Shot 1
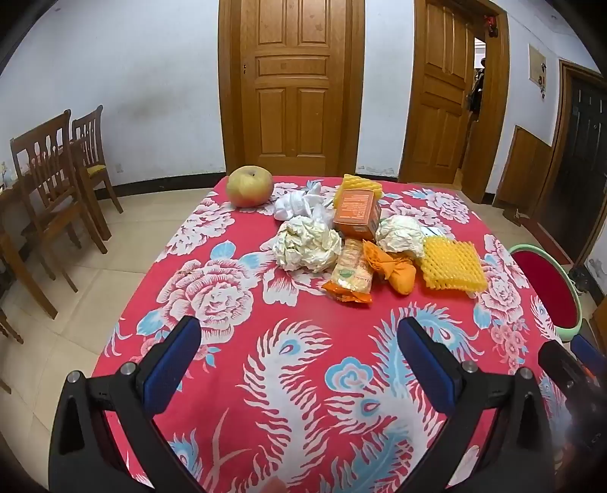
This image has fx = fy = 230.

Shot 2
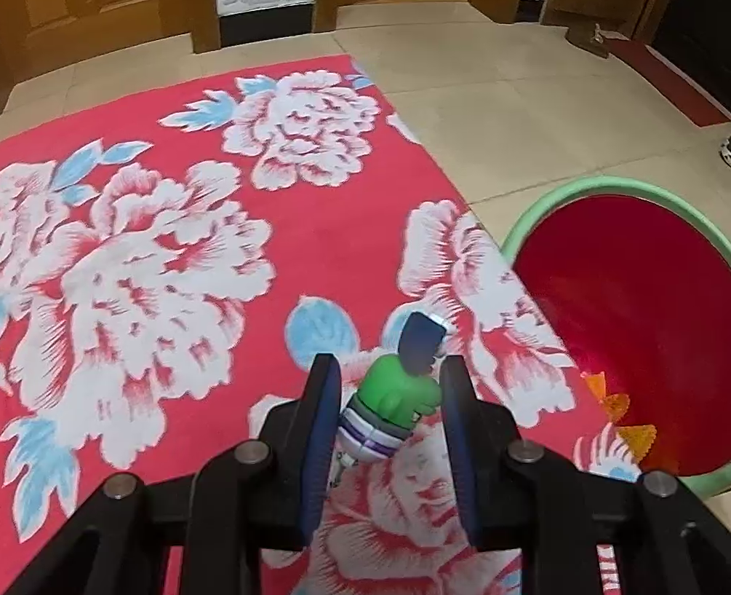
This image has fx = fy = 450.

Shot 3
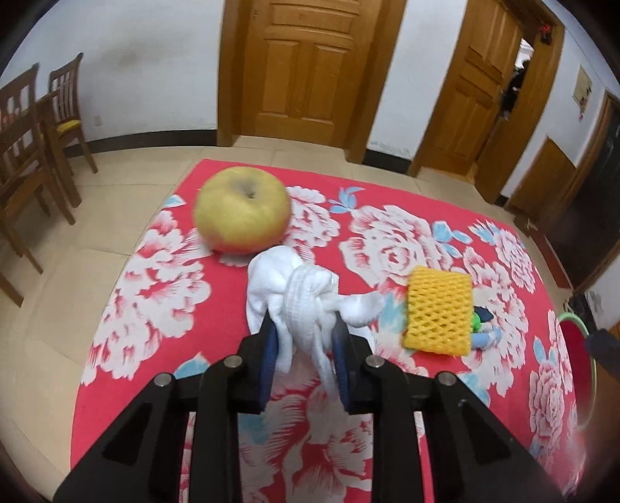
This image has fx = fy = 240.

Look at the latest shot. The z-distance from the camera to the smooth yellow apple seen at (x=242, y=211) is 151 mm.
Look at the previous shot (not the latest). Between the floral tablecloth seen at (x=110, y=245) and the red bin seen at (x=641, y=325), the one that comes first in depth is the floral tablecloth.
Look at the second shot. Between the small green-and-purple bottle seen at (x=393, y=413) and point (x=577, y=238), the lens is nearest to the small green-and-purple bottle seen at (x=393, y=413).
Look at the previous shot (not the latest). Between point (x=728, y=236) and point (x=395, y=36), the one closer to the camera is point (x=728, y=236).
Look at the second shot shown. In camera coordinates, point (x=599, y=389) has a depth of 462 mm.
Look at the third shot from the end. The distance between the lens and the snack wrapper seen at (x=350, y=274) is 221 mm.
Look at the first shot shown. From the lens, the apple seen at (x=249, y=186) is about 329 mm away.
